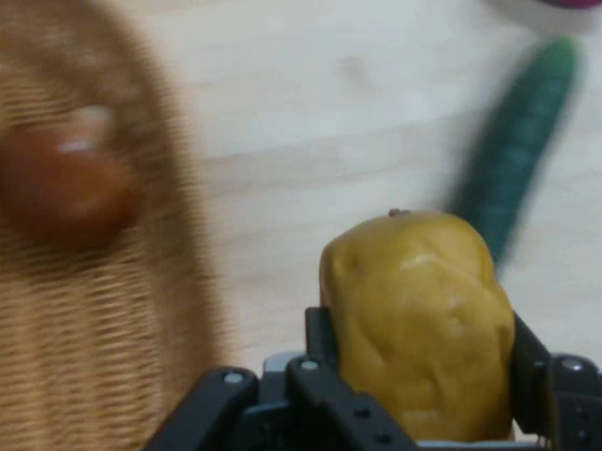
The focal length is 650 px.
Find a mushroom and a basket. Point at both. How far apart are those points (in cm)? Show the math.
Mushroom: at (63, 183), depth ≈ 32.0 cm
Basket: at (77, 363), depth ≈ 34.4 cm
Offset in the image plane ≈ 9.4 cm
Depth offset = 34.4 − 32.0 = 2.4 cm
Total distance = √(offset in the image plane² + depth offset²) = √(9.4² + 2.4²) = 9.7 cm
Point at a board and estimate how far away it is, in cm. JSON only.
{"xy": [313, 85], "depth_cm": 39.0}
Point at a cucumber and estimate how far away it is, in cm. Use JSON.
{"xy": [518, 147], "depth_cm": 35.1}
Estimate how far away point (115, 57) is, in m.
0.34
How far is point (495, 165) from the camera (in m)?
0.35
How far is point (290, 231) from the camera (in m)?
0.37
